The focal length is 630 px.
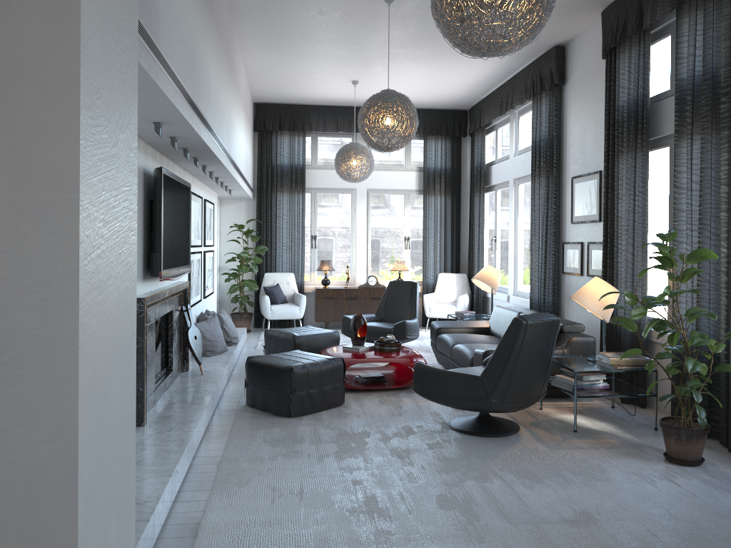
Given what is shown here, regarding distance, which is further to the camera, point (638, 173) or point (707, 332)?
point (638, 173)

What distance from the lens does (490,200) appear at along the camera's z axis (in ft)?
29.7

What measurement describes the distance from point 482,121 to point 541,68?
6.51 ft

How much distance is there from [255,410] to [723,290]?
3.28 meters

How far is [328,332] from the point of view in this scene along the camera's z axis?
6332 mm

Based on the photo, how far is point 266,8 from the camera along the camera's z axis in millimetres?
5559

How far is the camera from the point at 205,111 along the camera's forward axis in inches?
159

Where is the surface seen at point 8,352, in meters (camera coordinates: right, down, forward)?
(-0.44, 0.13, 0.78)

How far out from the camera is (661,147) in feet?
16.0

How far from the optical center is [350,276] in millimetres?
9566

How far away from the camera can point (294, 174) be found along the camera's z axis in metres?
9.29

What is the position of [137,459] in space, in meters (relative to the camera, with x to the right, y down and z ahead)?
(-1.15, 1.06, 3.19)

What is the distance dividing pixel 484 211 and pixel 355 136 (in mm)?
2258

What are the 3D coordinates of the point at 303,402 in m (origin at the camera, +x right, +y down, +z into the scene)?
(-0.44, 1.11, 4.55)

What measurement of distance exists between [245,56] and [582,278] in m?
4.26

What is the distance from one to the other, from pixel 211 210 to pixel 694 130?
5.12m

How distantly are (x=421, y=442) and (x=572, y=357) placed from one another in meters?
1.48

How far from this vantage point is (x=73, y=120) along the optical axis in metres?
0.79

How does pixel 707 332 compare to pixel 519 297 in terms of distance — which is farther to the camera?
pixel 519 297

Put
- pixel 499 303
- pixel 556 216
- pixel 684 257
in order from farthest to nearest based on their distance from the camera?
pixel 499 303 → pixel 556 216 → pixel 684 257

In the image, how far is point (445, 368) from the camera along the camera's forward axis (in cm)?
612

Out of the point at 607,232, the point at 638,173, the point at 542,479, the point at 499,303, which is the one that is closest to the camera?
the point at 542,479

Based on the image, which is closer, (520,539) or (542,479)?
(520,539)
